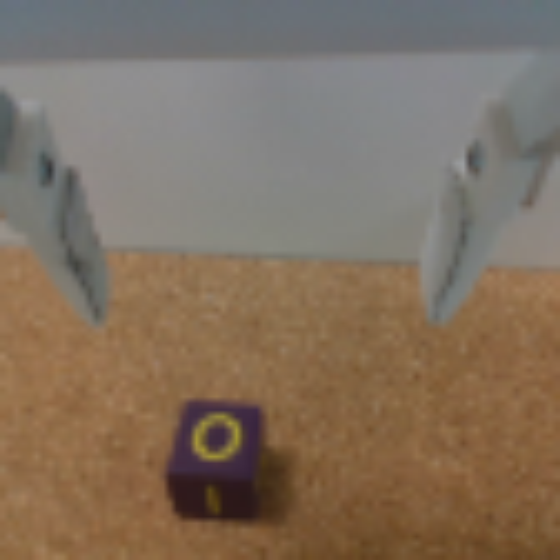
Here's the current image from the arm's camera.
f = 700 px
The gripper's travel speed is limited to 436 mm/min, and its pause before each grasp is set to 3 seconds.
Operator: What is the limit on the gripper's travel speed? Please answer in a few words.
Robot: 436 mm/min
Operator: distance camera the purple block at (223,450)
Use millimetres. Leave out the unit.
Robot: 277
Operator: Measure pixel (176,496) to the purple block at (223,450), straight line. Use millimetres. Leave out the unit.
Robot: 27
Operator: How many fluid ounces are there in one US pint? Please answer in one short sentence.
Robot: There are 16 US fluid ounces in one US pint.
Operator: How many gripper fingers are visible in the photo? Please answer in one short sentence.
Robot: There are two gripper fingers visible.
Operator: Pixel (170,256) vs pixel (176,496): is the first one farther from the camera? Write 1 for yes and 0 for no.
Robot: 1
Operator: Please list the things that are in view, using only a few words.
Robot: Gripper fingers, marked cube, speckled brown surface, pale backdrop
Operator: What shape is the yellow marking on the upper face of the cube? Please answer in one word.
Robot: Ring
